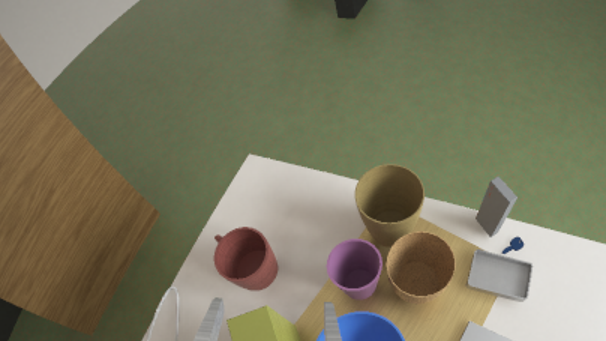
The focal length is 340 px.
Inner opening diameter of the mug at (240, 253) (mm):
77
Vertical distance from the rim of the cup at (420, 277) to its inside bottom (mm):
77
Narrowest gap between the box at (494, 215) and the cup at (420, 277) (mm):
94
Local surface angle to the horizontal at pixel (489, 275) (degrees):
0
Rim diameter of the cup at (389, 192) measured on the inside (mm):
87
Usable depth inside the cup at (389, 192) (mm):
101
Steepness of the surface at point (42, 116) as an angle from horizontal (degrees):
90
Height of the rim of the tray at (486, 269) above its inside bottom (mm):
11
